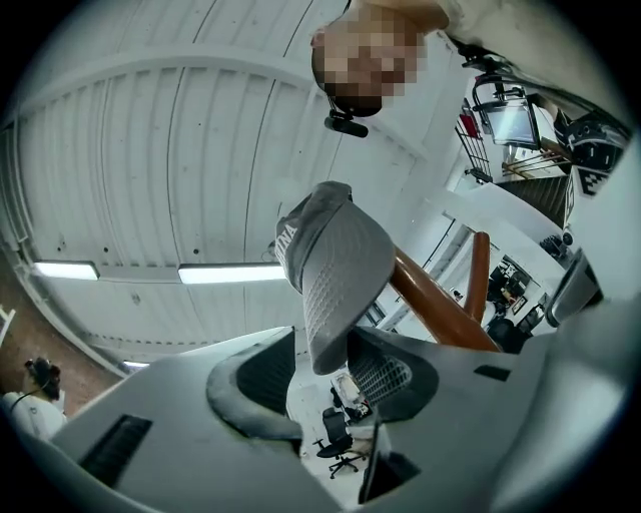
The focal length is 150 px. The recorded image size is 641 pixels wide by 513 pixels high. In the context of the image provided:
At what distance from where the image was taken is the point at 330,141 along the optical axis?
123.5cm

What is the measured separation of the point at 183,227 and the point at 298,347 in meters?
4.189

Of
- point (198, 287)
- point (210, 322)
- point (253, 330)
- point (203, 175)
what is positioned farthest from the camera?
point (253, 330)

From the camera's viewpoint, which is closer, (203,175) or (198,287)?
(203,175)

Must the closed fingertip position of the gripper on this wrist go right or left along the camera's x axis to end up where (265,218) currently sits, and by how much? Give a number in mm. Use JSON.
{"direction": "left", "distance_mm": 548}

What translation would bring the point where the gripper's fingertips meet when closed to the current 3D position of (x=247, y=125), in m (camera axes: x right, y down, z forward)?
(-0.573, -1.091, 0.807)

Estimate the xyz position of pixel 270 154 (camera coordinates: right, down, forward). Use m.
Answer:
(-0.414, -0.873, 1.130)

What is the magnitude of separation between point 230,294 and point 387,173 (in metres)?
2.593

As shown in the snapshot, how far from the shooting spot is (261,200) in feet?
4.411

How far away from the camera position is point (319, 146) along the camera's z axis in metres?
1.235

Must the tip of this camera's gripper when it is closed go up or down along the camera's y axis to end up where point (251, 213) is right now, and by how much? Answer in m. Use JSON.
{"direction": "up", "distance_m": 0.466}

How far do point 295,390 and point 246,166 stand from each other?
5001 mm

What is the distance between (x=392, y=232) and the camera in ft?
8.052

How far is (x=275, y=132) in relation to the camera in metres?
1.033

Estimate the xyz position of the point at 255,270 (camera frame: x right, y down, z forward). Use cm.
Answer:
(-58.1, 12.7, 133.2)

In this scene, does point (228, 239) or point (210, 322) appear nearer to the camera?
point (228, 239)

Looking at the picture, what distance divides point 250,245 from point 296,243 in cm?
162.8

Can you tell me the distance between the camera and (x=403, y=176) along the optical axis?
180.5cm

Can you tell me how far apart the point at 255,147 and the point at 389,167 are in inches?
60.29

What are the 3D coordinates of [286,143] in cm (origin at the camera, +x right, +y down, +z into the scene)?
(-27.8, -97.5, 112.3)

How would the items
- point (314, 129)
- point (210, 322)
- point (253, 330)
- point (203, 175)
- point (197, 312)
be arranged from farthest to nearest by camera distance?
point (253, 330)
point (210, 322)
point (197, 312)
point (314, 129)
point (203, 175)

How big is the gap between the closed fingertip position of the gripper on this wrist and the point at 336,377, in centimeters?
545.0

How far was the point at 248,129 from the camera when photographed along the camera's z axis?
0.938 m

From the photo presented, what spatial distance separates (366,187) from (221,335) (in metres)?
3.370

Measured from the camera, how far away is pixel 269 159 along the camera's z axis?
3.786ft

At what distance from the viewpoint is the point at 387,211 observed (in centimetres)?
210.0

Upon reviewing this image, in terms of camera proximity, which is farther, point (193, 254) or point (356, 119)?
point (193, 254)
